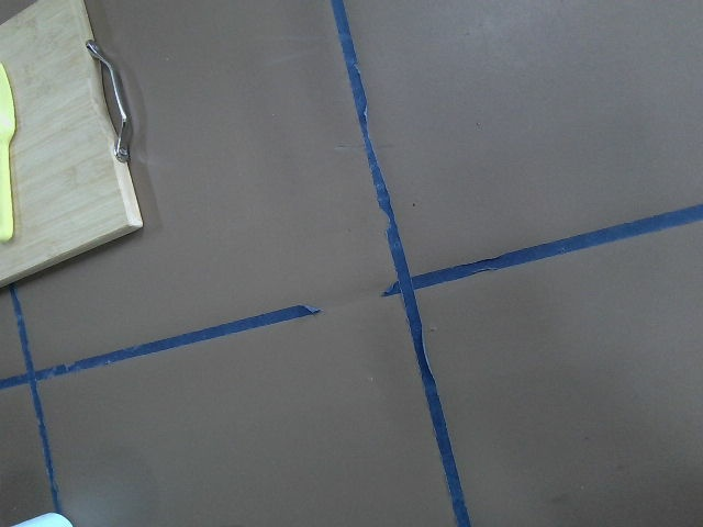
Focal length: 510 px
The z-distance from the camera to the surface at column 162, row 504 is 460 millimeters.
Comparing how far the surface at column 618, row 379 and the surface at column 85, row 231 are from the camera, the farther is the surface at column 85, row 231.
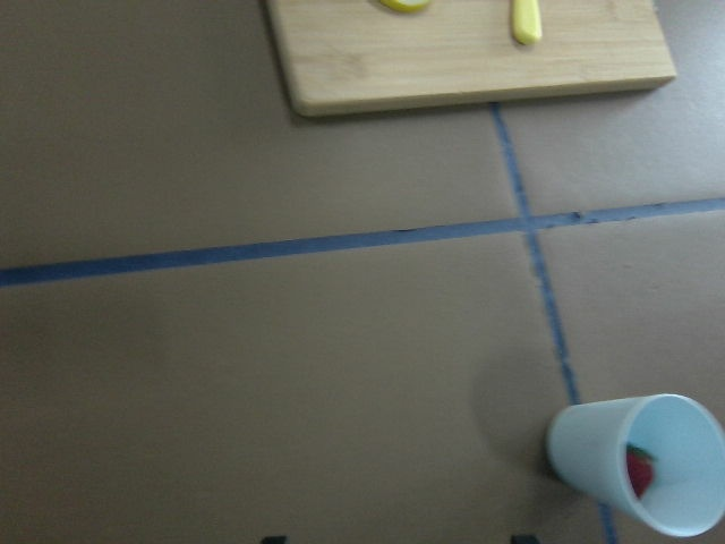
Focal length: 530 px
The z-distance from the camera to the surface at column 462, row 473 is 346 millimeters.
Comparing how far the surface at column 201, row 101 and the surface at column 508, row 126 are from the camera, the farther is the surface at column 508, row 126.
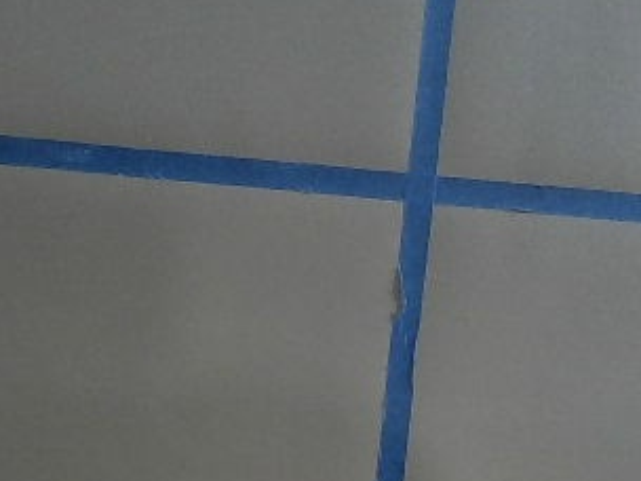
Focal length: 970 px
The z-distance from the camera to the surface at column 507, row 108 is 350 millimeters.
